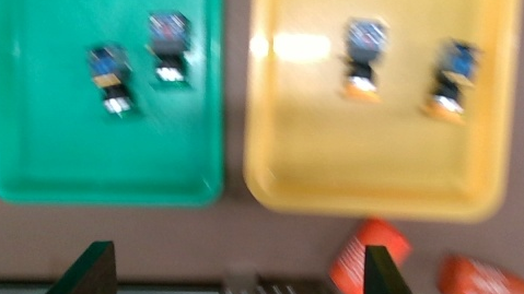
Prompt: Suppose you drive the end effector forward by 100 millimetres. Would you still come up short of the green tray at (51,155)?
Response: Yes

Prompt: Suppose you drive the end effector forward by 100 millimetres. Would you still come up short of the buttons?
Response: Yes

Prompt: Suppose you drive the end effector forward by 200 millimetres. Would you still come up short of the yellow tray at (391,175)?
Response: Yes

Prompt: how much to nudge the hand left or right for the yellow tray at (391,175)
I need it in millimeters. Roughly is fine. Reply in plain English.
Response: Maybe 143 millimetres right.

Prompt: how far to strafe and how far to raise or lower to aim at the buttons
I need it in millimeters. Roughly is fine. Reply in plain English.
Response: Go 148 millimetres left and 52 millimetres up.

Prompt: Side offset from my fingertips to the green tray at (51,155) (millimeters)? Roughly is fine. Reply in plain English.
Response: Best guess: 231 millimetres left.

